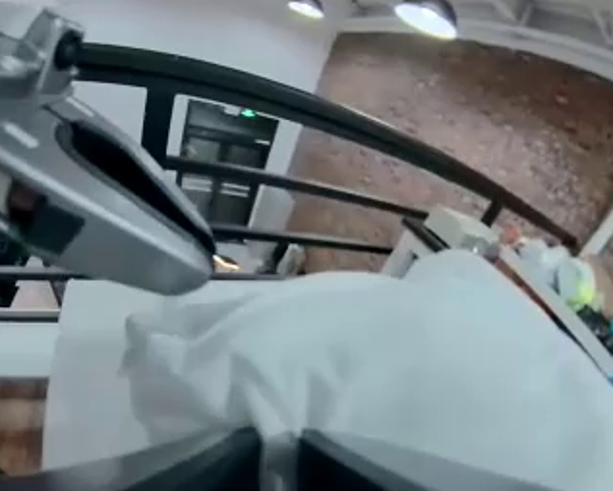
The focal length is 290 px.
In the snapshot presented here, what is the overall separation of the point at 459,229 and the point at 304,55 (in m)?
5.961

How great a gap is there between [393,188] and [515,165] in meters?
1.653

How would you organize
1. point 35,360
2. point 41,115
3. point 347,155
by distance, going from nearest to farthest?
1. point 41,115
2. point 35,360
3. point 347,155

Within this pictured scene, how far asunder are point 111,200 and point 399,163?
4.224 m

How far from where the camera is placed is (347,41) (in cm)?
520.4

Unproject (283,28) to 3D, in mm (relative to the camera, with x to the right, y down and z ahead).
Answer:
(-353, -4111, 4943)

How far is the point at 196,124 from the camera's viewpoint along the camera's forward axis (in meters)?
5.606

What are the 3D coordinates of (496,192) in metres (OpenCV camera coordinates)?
(0.830, -0.250, 1.187)

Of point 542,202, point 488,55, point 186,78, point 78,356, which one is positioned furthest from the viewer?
point 488,55

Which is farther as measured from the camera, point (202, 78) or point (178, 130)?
point (178, 130)

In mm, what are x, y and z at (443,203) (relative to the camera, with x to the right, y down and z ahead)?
(1593, -507, 3294)

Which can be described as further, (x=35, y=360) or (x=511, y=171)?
(x=511, y=171)

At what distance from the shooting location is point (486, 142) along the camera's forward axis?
9.458 ft

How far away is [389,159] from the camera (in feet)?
13.466

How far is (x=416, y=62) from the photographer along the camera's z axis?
12.319ft

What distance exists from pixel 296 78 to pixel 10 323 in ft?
20.601

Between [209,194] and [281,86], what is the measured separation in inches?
249.51

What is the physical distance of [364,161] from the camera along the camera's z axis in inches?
180.30

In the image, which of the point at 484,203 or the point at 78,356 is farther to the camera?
the point at 484,203

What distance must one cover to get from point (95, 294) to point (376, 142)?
2.576 feet

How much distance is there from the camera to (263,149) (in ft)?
21.657

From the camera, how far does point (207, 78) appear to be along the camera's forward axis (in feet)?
1.830

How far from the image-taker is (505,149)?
2696 millimetres
